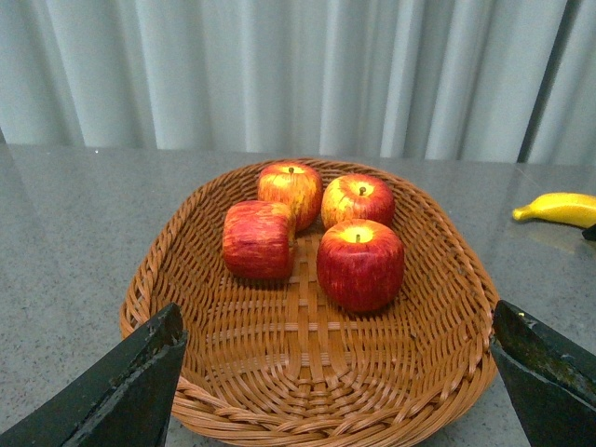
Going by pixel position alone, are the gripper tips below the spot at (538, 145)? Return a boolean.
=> true
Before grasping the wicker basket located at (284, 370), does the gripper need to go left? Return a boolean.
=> true
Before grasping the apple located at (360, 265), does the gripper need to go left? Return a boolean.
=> false
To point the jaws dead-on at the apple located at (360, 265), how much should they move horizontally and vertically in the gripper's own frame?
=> 3.5 cm right, 8.3 cm down
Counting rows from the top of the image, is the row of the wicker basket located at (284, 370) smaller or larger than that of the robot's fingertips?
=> larger
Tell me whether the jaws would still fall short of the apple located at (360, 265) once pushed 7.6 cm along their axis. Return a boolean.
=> true
